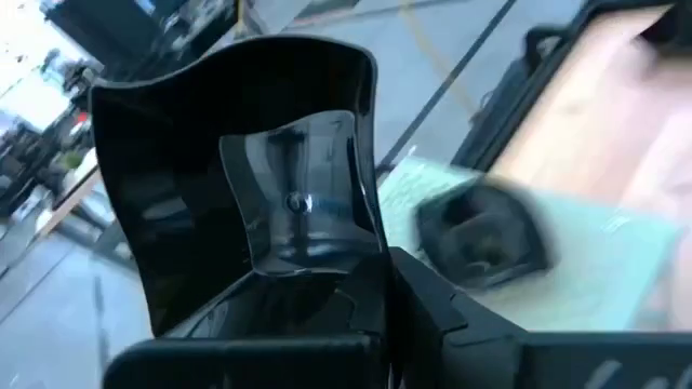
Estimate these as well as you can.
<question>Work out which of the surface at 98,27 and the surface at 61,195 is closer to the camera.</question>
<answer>I'd say the surface at 61,195.</answer>
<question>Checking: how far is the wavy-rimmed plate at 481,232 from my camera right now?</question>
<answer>Looks like 0.24 m.</answer>
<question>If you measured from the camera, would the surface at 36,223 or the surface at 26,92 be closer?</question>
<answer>It looks like the surface at 36,223 is nearer.</answer>
